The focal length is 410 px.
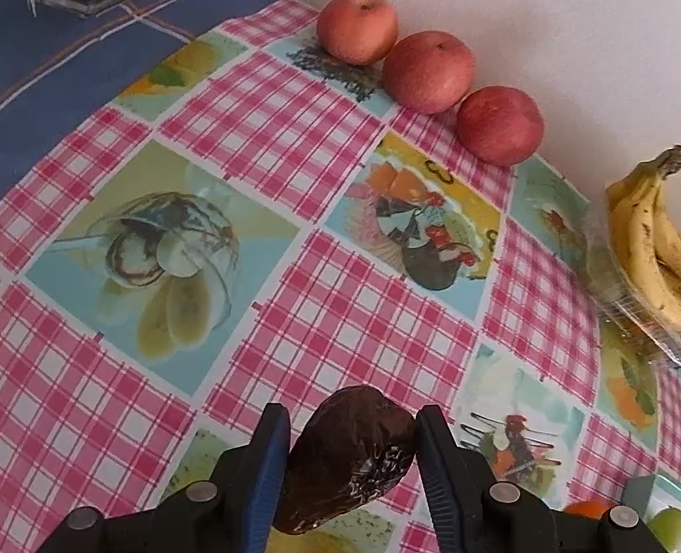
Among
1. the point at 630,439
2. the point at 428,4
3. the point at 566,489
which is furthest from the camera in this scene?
the point at 428,4

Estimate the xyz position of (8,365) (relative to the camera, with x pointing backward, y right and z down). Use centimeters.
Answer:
(-14.6, -16.1, 3.9)

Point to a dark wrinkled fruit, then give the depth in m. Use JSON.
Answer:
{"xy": [351, 460], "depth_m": 0.098}

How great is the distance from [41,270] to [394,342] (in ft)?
0.654

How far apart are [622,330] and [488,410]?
20.6cm

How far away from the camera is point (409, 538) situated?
182mm

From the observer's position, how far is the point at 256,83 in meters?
0.275

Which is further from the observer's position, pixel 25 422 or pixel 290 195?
pixel 290 195

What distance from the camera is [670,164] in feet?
0.813

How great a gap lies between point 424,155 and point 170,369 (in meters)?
0.239

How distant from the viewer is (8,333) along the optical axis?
0.500 feet

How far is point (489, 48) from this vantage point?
1.120ft

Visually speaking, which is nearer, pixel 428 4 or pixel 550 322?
pixel 550 322

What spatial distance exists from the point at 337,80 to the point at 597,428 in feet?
1.143

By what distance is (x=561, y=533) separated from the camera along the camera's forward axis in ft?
0.195

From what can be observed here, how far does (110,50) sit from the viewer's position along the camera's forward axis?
25.0cm

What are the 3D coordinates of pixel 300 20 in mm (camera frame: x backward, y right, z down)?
(-348, -40, -254)

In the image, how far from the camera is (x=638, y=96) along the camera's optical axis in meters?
0.296
